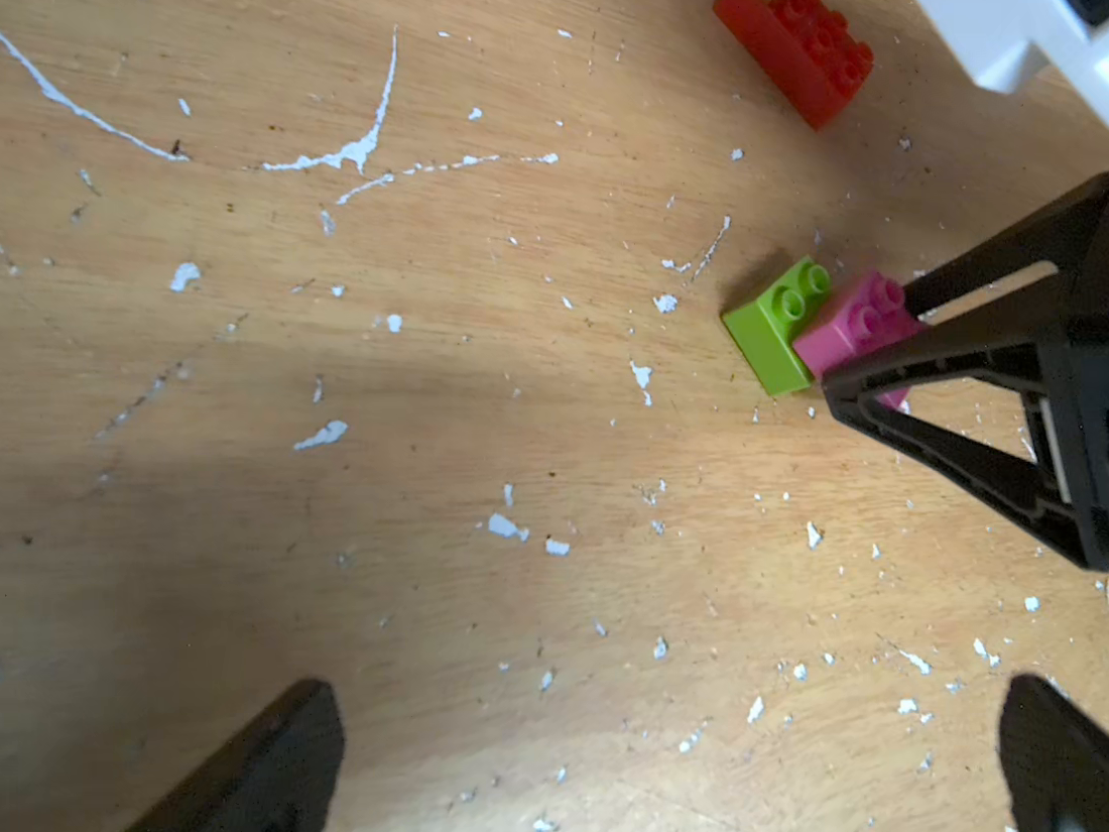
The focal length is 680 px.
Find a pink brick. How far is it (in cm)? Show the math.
Pixel: (863, 320)
Endpoints: (796, 354), (904, 297)
Apparent size = √((904 − 796)² + (354 − 297)²) = 122 px
Actual size ≈ 3.6 cm
Distance from the camera = focal length × actual size ÷ apparent size = 680 × 3.6 ÷ 122 = 20.1 cm
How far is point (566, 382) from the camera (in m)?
0.20
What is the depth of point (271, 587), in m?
0.15
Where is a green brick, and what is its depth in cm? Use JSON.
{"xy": [775, 315], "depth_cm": 21.4}
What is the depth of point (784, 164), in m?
0.27
